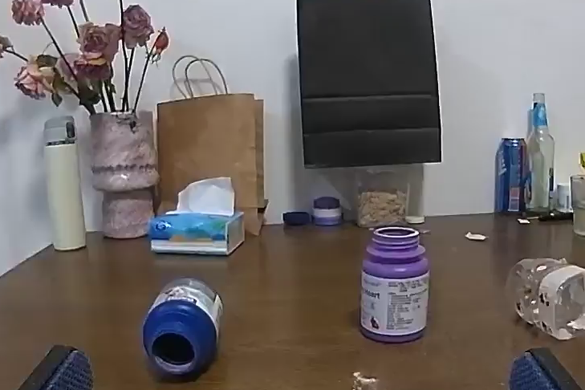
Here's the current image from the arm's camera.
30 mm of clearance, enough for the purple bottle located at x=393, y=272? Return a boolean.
False
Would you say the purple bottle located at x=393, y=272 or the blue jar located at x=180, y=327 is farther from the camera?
The purple bottle
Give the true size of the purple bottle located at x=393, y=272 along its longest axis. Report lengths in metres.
Roughly 0.11 m
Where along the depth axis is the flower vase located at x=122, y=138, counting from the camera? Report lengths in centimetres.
Roughly 84 cm
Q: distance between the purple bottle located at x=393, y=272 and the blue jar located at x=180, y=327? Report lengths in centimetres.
Roughly 19 cm
